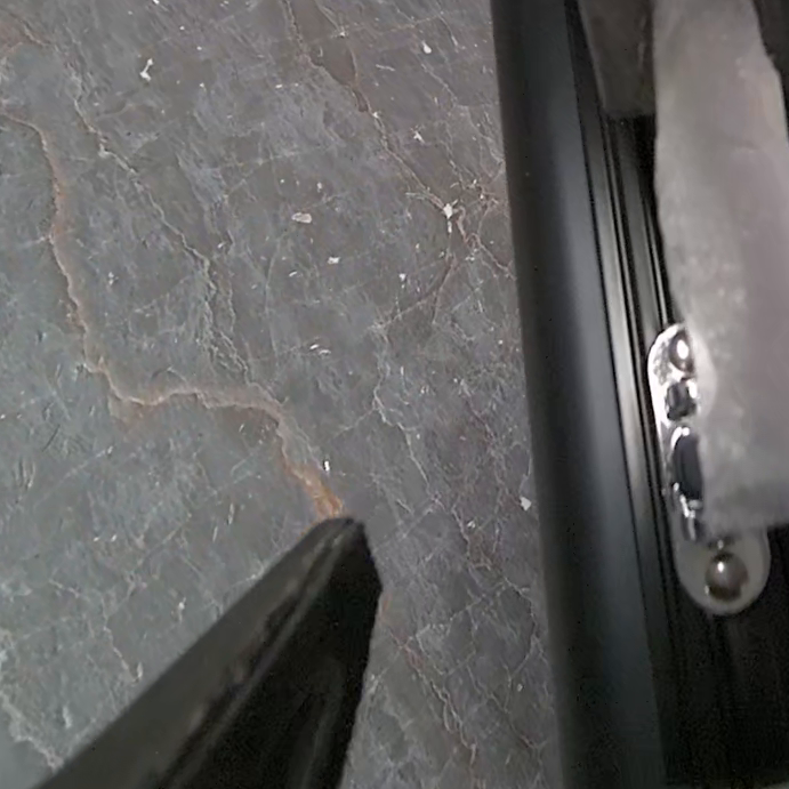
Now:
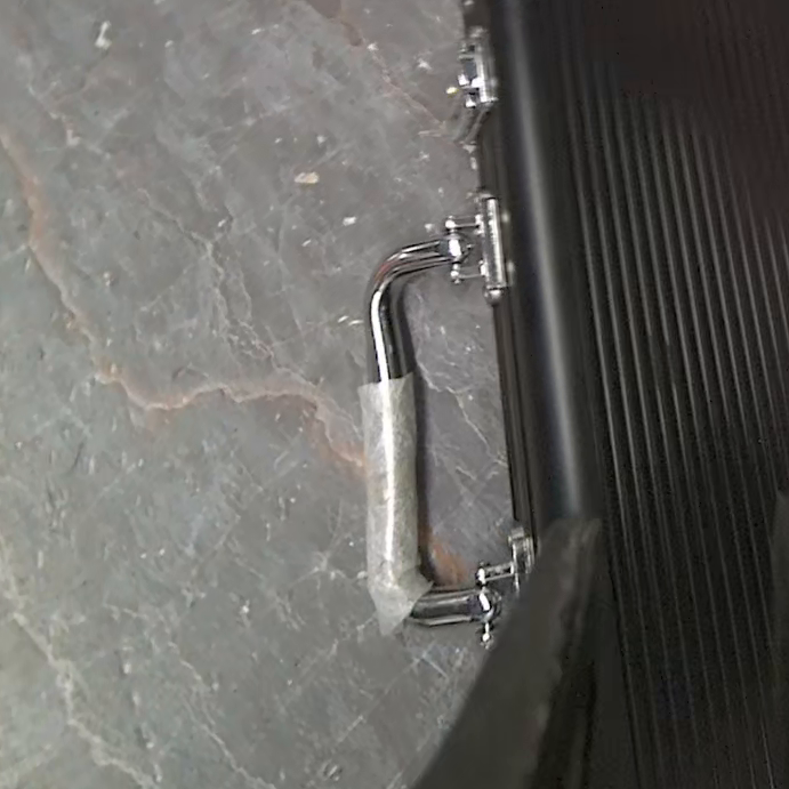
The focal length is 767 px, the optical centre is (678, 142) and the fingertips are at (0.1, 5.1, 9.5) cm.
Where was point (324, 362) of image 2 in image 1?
[291, 383]
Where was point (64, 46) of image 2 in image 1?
[112, 73]
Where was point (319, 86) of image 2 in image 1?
[325, 140]
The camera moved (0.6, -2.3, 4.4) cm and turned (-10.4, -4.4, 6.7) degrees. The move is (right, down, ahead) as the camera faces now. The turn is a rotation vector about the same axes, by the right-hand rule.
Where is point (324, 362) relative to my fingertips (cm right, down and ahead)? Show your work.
In image 1: (291, 383)
Lens distortion: small
Corrected for the turn = (291, 383) rotated by (10.4, 4.4, -6.7) degrees = (397, 268)
Parallax in y = 268 - 362 = -94 px
Pixels from centre = 268 - 142 = 126 px
Depth = (focal length * move down - pixels from centre * move ahead) / parallax = (767 * (-2.3) - 126 * 4.4) / (-94) = (-1764.1 - 554.4) / (-94) = -2318.5 / (-94) = 24.7 cm
Right of the camera: about -11.4 cm
Down from the camera: about 6.6 cm
Offset = (right, down, depth) - fingertips = (-11.4, 6.6, 24.7) - (0.1, 5.1, 9.5) = (-11.5, 1.5, 15.2) cm
Would closing now pinch that exact spot? no
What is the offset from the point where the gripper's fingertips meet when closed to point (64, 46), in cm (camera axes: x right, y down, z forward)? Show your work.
In image 1: (112, 73)
Lens distortion: small
Corrected for the turn = (112, 73) rotated by (10.4, 4.4, -6.7) degrees = (174, -1)
Parallax in x = 174 - 64 = 110 px
Pixels from centre = 174 - 678 = -504 px
Depth = (focal length * move right - pixels from centre * move ahead) / parallax = (767 * 0.6 - (-504) * 4.4) / 110 = (460.2 - (-2217.6)) / 110 = 2677.8 / 110 = 24.3 cm
Right of the camera: about -19.5 cm
Down from the camera: about -2.8 cm
Offset = (right, down, depth) - fingertips = (-19.5, -2.8, 24.3) - (0.1, 5.1, 9.5) = (-19.6, -7.9, 14.8) cm
Would closing now pinch that exact spot? no
